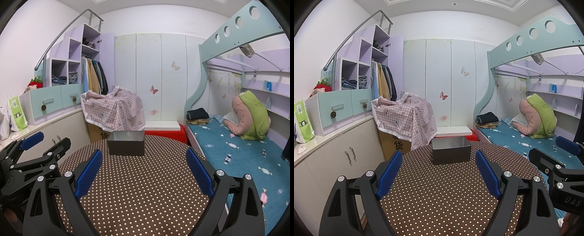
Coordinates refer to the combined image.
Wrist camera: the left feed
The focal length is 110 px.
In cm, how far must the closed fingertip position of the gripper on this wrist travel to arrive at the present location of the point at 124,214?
19.3

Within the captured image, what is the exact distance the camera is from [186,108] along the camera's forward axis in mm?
1705

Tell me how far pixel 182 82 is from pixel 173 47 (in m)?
0.592

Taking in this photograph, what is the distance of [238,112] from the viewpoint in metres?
1.045

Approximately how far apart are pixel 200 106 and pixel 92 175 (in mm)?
1898

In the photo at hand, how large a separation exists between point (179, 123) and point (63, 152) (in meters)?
1.856

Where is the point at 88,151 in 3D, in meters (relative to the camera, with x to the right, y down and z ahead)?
(-0.248, 0.139, 0.454)

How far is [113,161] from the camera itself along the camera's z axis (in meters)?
0.392

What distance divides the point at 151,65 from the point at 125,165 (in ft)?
5.265

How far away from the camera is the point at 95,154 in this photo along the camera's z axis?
104 mm

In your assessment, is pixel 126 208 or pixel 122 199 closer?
pixel 126 208

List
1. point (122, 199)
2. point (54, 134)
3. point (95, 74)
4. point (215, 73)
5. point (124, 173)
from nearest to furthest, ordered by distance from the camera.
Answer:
point (122, 199) → point (124, 173) → point (54, 134) → point (95, 74) → point (215, 73)

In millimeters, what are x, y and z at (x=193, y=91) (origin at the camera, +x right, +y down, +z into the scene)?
(806, -466, 1628)

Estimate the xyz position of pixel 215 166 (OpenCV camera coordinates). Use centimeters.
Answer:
(53.6, 33.9, 65.2)

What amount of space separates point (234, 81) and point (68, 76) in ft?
8.255

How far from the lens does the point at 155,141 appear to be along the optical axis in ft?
1.756

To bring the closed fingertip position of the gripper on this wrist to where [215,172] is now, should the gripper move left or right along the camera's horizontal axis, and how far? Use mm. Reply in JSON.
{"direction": "right", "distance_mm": 55}

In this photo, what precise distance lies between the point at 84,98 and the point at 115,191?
45.21 inches

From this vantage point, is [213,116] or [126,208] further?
[213,116]

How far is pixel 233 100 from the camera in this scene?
48.21 inches

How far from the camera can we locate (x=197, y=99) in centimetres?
162.4

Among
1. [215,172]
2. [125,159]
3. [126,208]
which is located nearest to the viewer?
[215,172]

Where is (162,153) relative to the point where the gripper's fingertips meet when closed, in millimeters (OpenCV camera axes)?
(79, 96, 300)

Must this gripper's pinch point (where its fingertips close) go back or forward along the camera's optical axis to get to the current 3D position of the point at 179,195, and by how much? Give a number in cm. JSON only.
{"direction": "forward", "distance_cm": 10.4}

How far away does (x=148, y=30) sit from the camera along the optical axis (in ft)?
4.608

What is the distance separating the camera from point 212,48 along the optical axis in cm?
94.7
